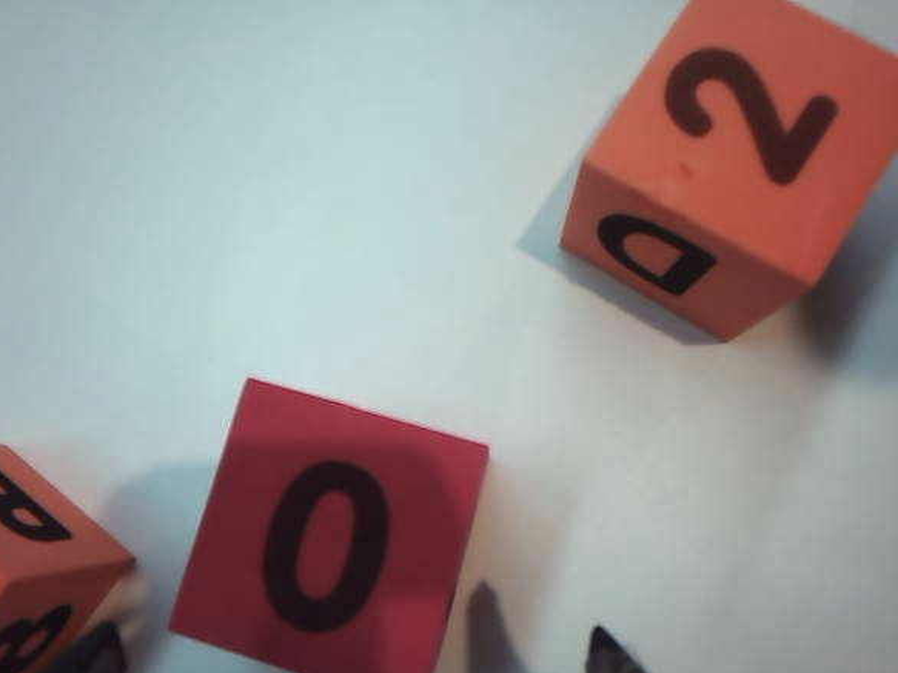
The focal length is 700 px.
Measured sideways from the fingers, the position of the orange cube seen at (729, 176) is 0.07 metres to the right.
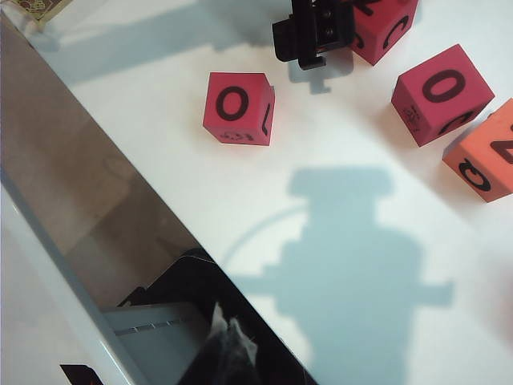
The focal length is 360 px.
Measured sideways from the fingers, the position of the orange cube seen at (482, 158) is 0.17 metres to the right.
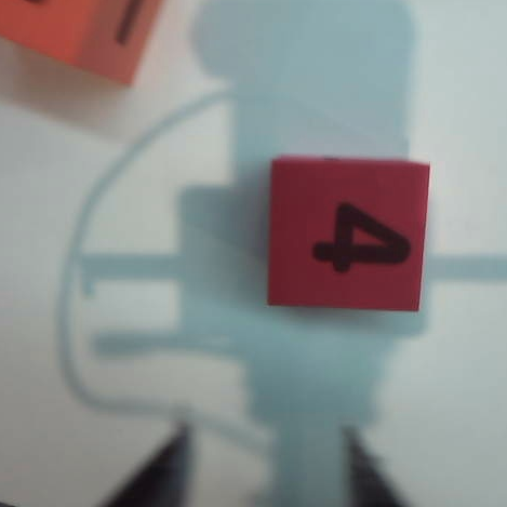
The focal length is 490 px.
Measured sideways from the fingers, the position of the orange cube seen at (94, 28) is 0.06 metres to the left.
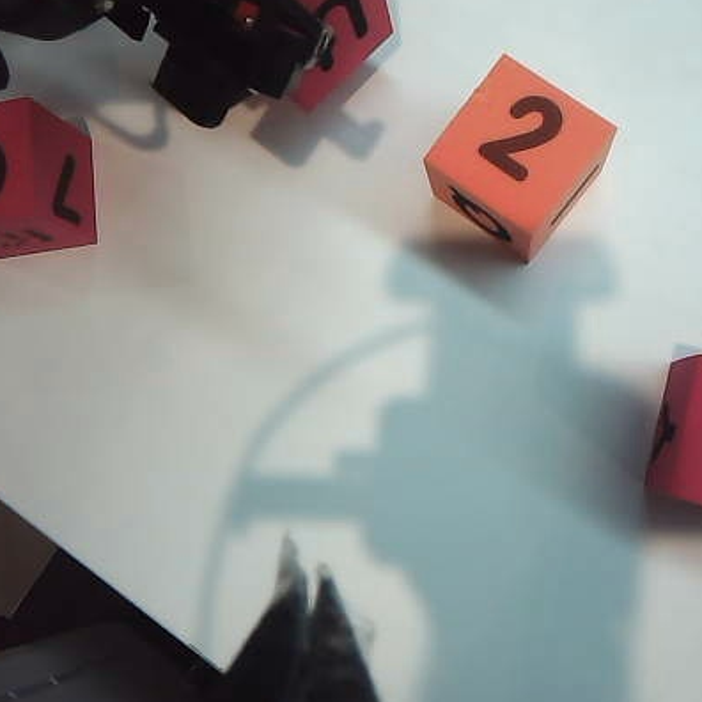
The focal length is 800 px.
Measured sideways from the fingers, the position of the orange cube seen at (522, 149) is 0.05 metres to the right.
